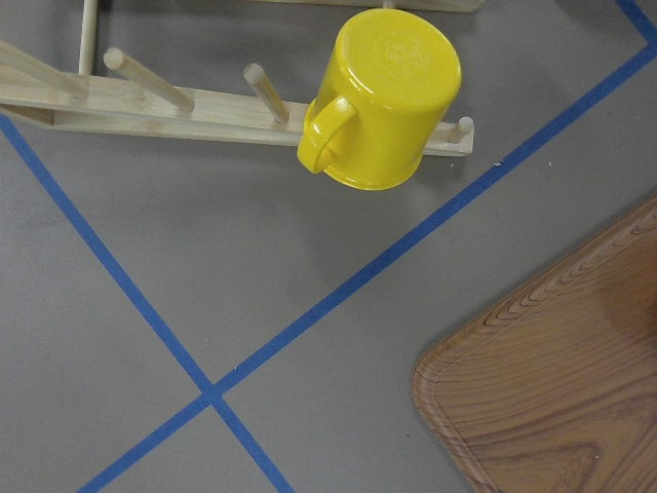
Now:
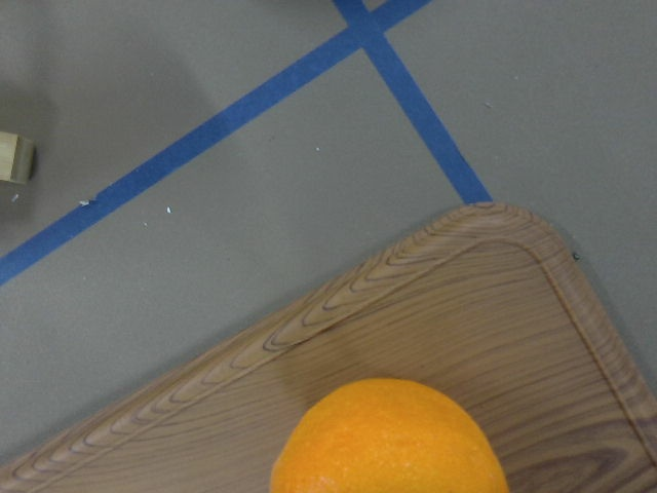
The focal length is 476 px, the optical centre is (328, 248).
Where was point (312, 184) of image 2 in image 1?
[636, 137]
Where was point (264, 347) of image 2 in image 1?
[629, 232]
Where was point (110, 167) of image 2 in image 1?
[510, 141]
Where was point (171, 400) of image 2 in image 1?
[577, 269]
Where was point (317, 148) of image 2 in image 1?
[637, 116]
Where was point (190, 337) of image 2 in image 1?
[571, 235]
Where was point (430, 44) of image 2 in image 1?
out of view
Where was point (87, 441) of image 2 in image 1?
[526, 300]
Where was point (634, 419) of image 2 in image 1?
out of view
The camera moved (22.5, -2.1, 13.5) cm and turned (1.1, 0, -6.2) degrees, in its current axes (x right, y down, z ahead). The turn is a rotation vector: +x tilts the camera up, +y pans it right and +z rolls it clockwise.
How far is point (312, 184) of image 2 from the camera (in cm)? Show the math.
Same point in image 1: (636, 137)
Lens distortion: small
Without the rotation = (636, 137) rotated by (-1.1, 0, 6.2) degrees = (645, 180)
Shift in x = 645 − 312 = 333 px
Pixels from centre = 645 − 328 = 317 px
Depth = (focal length × move right − pixels from centre × move ahead) ÷ shift = (476 × 22.5 − 317 × 13.5) ÷ 333 = (10710 − 4279.5) ÷ 333 = 6430.5 ÷ 333 = 19.3 cm
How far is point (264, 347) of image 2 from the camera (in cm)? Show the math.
Same point in image 1: (629, 232)
Lens distortion: small
Without the rotation = (629, 232) rotated by (-1.1, 0, 6.2) degrees = (629, 274)
Shift in x = 629 − 264 = 365 px
Pixels from centre = 629 − 328 = 301 px
Depth = (focal length × move right − pixels from centre × move ahead) ÷ shift = (476 × 22.5 − 301 × 13.5) ÷ 365 = (10710 − 4063.5) ÷ 365 = 6646.5 ÷ 365 = 18.2 cm
